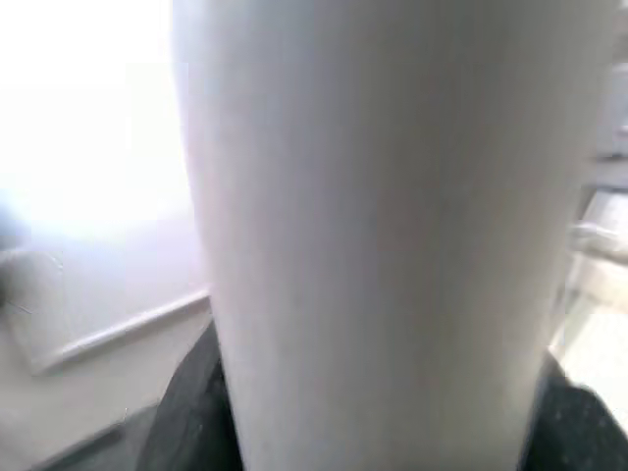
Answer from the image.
Looking at this photo, what's the depth of the point at (481, 392)? Use a full sentence.
=> The point at (481, 392) is at a depth of 5.8cm.
Depth of the leg near (382, 226) from the viewer? Use a full sentence.
=> The leg near (382, 226) has a depth from the camera of 4.6cm.
Can you tell if the point at (208, 16) is more than 8cm away from the camera? (yes/no)
=> no
What depth would a depth sensor at the camera report for the point at (195, 367)? Use a full sentence.
=> From the viewpoint of this photo, the point at (195, 367) is 6.6cm away.
What's the as-the-crow-flies distance from the point at (230, 394) to the point at (208, 16)? Use a full sentence.
=> Measured point to point, the point at (230, 394) and the point at (208, 16) are 5.4cm apart.
What's the spatial distance between the leg near (382, 226) and the point at (237, 63)? Use a full sentence.
=> The distance separating the leg near (382, 226) and the point at (237, 63) is roughly 2.4cm.
What's the distance to the point at (237, 63) from the camera position? Use a full sentence.
=> The point at (237, 63) is at a depth of 4.3cm.
